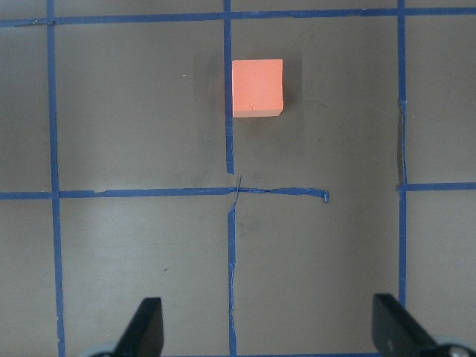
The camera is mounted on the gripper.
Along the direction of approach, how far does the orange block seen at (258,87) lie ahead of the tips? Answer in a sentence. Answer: The forward offset of the orange block seen at (258,87) from the gripper's fingertips along the gripper's pointing direction is 0.27 metres.
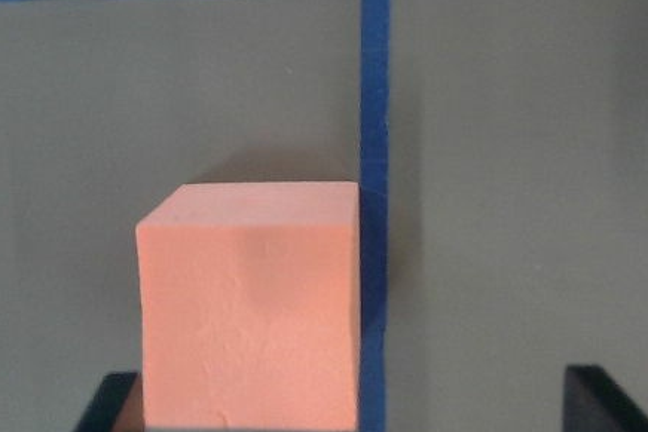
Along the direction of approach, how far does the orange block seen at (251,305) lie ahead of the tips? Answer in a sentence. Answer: The forward offset of the orange block seen at (251,305) from the gripper's fingertips along the gripper's pointing direction is 0.03 metres.
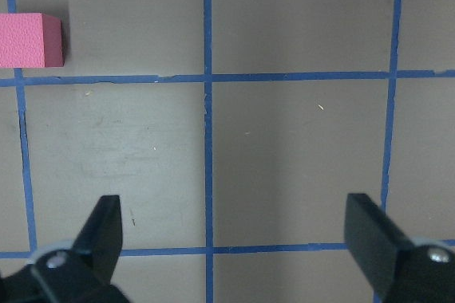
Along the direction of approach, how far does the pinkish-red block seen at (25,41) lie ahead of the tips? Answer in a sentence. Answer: The forward offset of the pinkish-red block seen at (25,41) from the gripper's fingertips along the gripper's pointing direction is 0.26 metres.
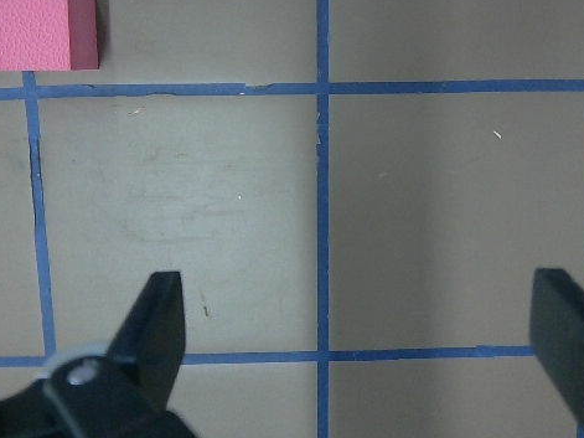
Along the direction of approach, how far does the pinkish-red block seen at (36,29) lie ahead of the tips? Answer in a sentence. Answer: The forward offset of the pinkish-red block seen at (36,29) from the gripper's fingertips along the gripper's pointing direction is 0.26 metres.
